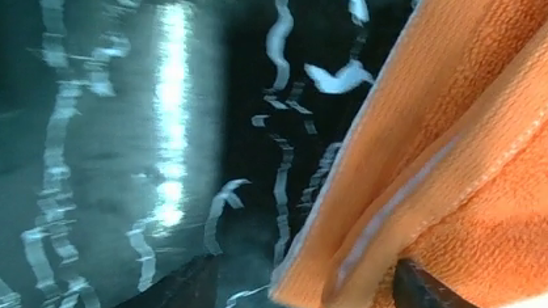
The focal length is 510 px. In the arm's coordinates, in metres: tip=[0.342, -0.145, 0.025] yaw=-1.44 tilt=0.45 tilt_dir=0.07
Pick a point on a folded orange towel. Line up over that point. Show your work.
Folded orange towel: pixel (546, 139)
Going straight down, the gripper lands at: (304, 275)
Gap right in the image ≈ 0.062 m
Gap up in the image ≈ 0.041 m
Image right, in the arm's axes = (cos(yaw), sin(yaw)) = (cos(-1.44), sin(-1.44)) = (0.130, -0.991)
Image up, in the arm's axes = (-sin(yaw), cos(yaw)) = (0.991, 0.130)
Move = gap right * image right + gap up * image up = 0.062 * (0.130, -0.991) + 0.041 * (0.991, 0.130) = (0.049, -0.056) m
Target = tip + move = (0.342, -0.145) + (0.049, -0.056) = (0.391, -0.201) m
Length of the move = sqrt(0.049^2 + (-0.056)^2) = 0.074 m
Lined up already (within 0.02 m)? 0.074 >= 0.02, so no
